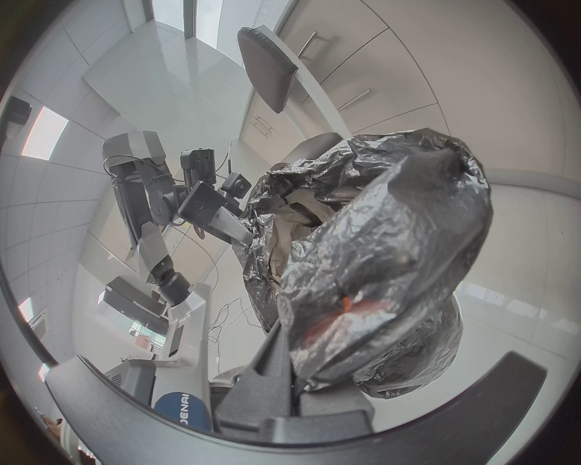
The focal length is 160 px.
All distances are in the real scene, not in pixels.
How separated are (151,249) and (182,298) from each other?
15.2 centimetres

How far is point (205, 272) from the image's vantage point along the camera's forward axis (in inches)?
102.08

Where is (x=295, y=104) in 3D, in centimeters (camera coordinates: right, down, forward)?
(2.0, -55.0, 55.9)

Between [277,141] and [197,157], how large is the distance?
2.836ft

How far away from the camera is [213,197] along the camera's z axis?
0.179 meters

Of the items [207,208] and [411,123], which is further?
[411,123]

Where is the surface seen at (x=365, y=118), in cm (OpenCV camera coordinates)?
(26.0, -39.6, 43.7)

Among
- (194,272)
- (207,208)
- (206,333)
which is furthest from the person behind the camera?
(194,272)

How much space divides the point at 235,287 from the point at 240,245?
137.1 centimetres

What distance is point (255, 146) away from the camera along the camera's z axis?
1150 millimetres

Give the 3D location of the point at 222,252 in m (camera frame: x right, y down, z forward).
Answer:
(-1.223, 0.343, 2.660)

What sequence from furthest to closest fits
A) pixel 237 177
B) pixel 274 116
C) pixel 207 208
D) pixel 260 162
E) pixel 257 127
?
pixel 260 162
pixel 257 127
pixel 274 116
pixel 237 177
pixel 207 208

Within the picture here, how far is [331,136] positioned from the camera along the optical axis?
1.110 ft

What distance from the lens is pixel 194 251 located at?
2.465 metres

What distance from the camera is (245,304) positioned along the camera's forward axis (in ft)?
3.441

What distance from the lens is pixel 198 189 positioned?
167mm

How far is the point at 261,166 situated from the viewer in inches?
50.42

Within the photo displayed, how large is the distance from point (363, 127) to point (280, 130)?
1.643 ft

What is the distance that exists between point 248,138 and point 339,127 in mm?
1016

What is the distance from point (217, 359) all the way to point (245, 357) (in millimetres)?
322

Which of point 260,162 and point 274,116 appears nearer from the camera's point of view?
point 274,116

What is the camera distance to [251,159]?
123.8 cm
